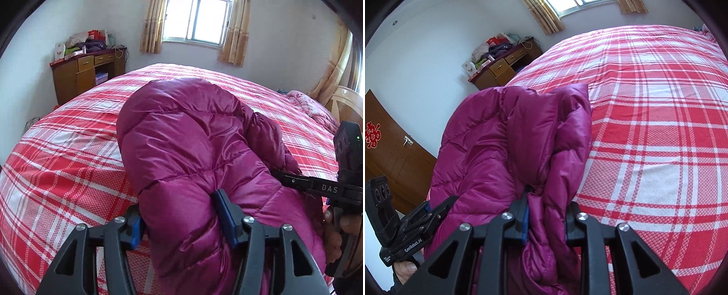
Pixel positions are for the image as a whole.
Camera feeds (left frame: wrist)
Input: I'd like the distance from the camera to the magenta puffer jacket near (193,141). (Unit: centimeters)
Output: ~11.5 cm
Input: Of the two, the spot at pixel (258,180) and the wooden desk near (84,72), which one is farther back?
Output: the wooden desk near (84,72)
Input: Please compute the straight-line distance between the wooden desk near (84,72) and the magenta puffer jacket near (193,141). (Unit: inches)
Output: ~67.7 in
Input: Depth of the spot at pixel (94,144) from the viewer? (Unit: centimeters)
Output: ~20.6 cm
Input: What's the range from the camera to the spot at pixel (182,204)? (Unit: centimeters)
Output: ~8.5 cm
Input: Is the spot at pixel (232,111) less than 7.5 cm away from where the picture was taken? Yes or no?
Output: no
